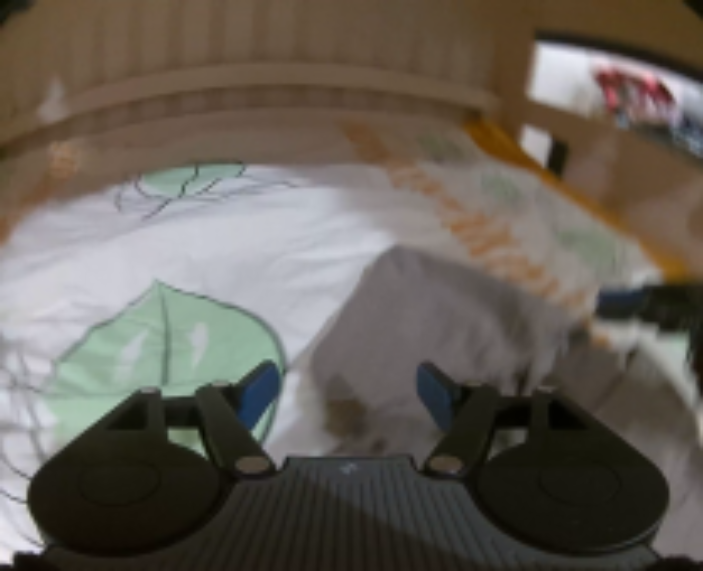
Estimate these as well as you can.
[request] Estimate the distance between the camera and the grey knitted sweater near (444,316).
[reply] about 27.2 centimeters
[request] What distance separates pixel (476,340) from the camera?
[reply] about 24.7 centimeters
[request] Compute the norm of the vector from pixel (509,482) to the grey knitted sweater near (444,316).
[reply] about 22.7 centimeters
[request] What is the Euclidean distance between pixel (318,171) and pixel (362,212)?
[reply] about 17.4 centimeters
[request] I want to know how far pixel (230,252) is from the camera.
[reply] about 35.4 centimeters
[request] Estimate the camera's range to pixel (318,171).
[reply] about 56.0 centimeters
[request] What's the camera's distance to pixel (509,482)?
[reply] about 5.2 centimeters
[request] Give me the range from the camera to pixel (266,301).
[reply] about 30.3 centimeters
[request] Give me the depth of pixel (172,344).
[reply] about 25.3 centimeters
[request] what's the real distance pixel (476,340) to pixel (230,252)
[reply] about 27.6 centimeters
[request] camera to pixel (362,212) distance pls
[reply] about 44.6 centimeters
